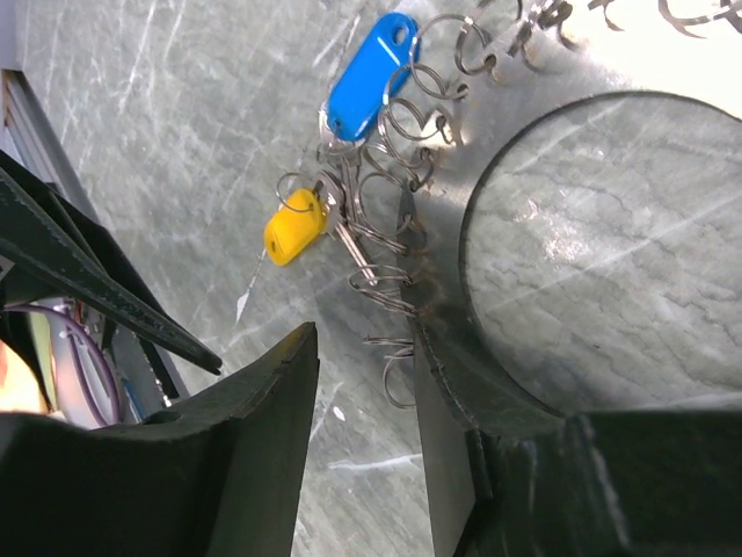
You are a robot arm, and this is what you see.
hand lateral shift for the blue key at pixel (354, 103) ... Left: 5 millimeters.
the yellow key at pixel (292, 231) left-right relation to gripper ... Left.
range to the blue key at pixel (354, 103) ... 166 millimeters.
the yellow key at pixel (292, 231) approach depth from the fingertips ... 64 millimeters.
